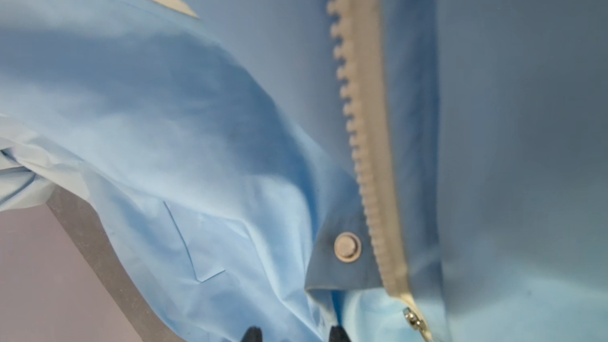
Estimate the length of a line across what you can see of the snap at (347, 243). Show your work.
True size ≈ 1.1 cm
Edges: (347, 232), (347, 262)
Size in pixels = 262 − 232 = 30 px
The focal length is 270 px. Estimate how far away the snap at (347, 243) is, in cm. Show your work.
Depth = focal length × true size / size in pixels = 270 × 1.1 / 30 = 9.9 cm
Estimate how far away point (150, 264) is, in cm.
24.2
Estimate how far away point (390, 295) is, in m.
0.10
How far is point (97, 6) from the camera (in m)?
0.11
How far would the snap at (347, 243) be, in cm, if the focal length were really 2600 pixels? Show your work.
Depth = focal length × true size / size in pixels = 2600 × 1.1 / 30 = 95.3 cm
